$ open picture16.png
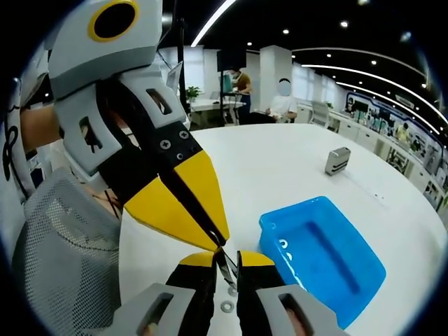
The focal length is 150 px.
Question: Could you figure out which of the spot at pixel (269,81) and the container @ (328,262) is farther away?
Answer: spot at pixel (269,81)

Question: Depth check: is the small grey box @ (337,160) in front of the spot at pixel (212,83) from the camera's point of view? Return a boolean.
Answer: true

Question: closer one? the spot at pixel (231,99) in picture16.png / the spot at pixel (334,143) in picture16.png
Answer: spot at pixel (334,143) in picture16.png

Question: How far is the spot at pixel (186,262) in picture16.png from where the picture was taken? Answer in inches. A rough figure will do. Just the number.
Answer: 3

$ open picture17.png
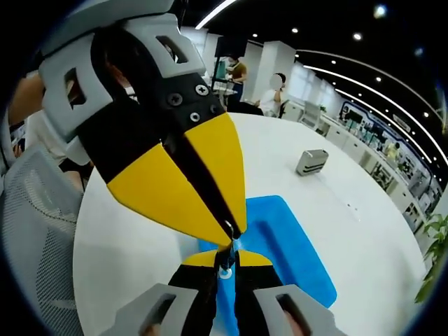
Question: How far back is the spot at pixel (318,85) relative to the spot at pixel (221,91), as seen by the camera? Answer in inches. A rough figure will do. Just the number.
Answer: 79

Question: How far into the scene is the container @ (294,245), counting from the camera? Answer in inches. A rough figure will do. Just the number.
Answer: 6

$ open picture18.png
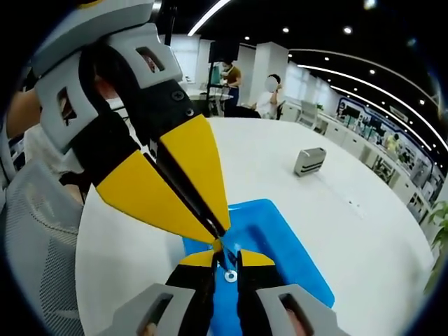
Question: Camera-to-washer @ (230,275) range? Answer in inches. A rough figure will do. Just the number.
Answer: 6

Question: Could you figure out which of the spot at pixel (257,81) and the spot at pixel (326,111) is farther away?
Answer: spot at pixel (326,111)

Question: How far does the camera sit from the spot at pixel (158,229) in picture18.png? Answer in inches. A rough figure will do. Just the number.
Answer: 8

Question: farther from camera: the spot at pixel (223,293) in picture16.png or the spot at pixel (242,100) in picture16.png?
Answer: spot at pixel (242,100) in picture16.png

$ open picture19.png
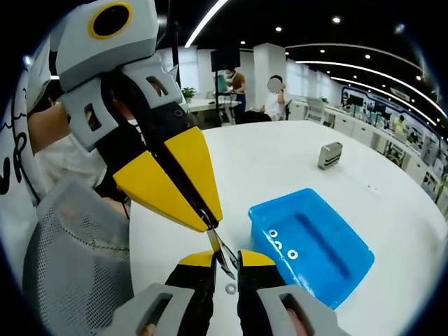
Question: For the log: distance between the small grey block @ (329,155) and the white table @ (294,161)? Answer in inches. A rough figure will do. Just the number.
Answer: 4

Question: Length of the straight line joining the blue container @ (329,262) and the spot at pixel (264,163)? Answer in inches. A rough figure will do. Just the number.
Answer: 12

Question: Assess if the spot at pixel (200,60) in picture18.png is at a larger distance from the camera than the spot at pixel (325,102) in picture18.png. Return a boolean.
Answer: false

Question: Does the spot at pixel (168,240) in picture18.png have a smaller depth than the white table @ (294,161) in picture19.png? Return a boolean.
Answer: true

